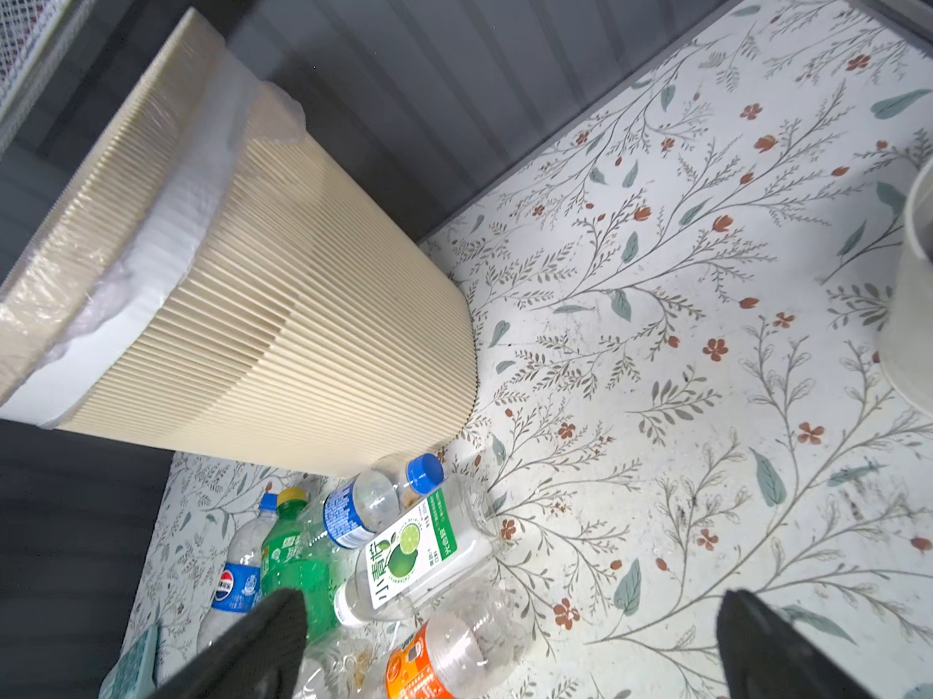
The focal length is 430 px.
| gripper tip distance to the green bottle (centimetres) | 40 |
